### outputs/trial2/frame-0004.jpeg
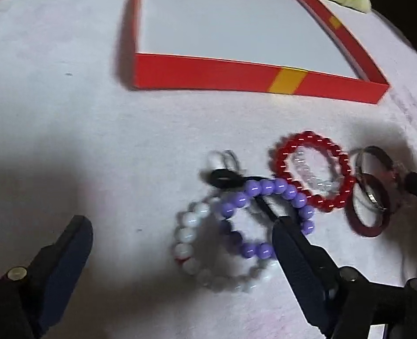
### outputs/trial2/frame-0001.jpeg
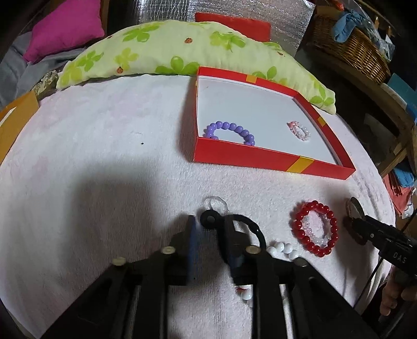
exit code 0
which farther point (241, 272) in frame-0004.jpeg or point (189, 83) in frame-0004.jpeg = point (189, 83) in frame-0004.jpeg
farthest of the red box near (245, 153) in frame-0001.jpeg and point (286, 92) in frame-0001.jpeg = point (286, 92) in frame-0001.jpeg
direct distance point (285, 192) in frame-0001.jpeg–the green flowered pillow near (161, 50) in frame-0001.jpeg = 375 millimeters
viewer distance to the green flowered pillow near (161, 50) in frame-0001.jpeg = 262 millimeters
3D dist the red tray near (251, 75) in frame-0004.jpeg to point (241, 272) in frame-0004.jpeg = 144 millimeters
